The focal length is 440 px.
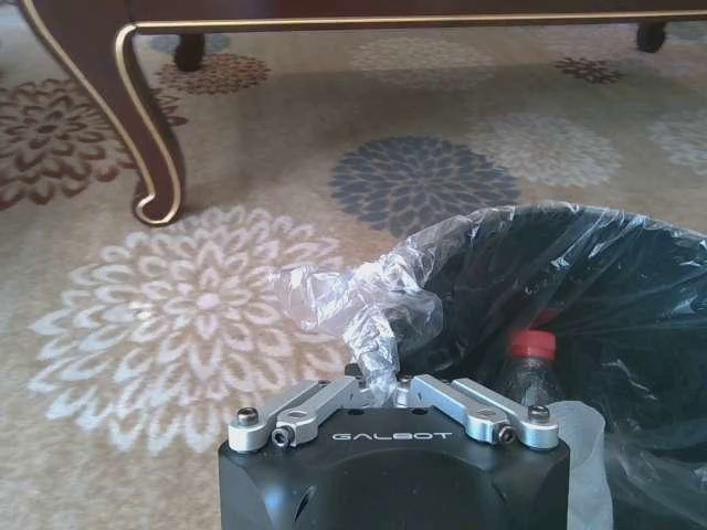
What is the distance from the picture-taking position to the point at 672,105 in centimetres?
118.4

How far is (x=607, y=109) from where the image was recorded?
1.152m

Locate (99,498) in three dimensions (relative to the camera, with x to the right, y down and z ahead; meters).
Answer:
(-0.264, 0.233, 0.444)

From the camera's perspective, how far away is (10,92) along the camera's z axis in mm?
1076

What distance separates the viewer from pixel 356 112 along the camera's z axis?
42.51 inches

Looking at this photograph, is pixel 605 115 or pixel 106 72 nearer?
pixel 106 72

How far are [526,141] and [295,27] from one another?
642 millimetres

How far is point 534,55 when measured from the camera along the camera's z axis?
142.0 centimetres

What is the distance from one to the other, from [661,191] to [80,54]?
1.033 meters

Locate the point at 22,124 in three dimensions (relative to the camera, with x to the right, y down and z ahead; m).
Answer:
(-0.751, -0.332, 0.970)

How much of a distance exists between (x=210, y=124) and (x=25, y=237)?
1.509ft

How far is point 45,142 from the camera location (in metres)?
0.919

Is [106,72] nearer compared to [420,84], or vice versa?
[106,72]

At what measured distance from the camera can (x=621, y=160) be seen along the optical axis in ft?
3.173

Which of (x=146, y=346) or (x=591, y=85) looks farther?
(x=591, y=85)

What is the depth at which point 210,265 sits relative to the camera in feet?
2.249

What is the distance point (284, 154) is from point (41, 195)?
459mm
